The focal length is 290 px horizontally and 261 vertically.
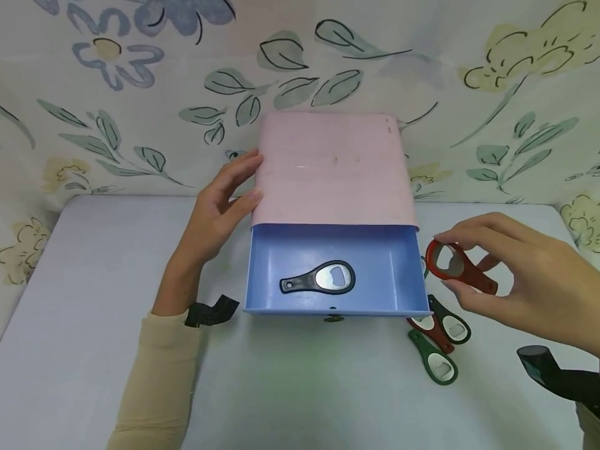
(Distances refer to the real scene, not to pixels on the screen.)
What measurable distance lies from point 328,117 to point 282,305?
0.924ft

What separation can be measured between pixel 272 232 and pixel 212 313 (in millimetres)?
137

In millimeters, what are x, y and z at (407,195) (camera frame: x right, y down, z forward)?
(131, -40, 356)

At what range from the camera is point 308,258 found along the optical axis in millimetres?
368

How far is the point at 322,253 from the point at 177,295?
18.4 cm

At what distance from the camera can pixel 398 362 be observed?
1.492ft

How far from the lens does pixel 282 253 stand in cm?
36.5

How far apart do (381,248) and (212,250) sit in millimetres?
210

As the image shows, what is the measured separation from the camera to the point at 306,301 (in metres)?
0.341

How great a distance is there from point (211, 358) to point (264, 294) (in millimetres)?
199

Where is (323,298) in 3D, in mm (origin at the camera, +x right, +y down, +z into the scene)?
(27, 97, 347)

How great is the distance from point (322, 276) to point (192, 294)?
0.169m

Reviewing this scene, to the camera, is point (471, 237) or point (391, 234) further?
point (391, 234)

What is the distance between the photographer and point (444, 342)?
0.472 metres

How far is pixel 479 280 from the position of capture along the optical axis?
0.990 feet

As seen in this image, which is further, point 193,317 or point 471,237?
point 193,317

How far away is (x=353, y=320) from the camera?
0.483 metres

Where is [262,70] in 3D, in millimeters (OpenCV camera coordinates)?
(-44, -200, 342)

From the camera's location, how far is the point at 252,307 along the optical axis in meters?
0.335

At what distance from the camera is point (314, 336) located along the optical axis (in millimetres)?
471
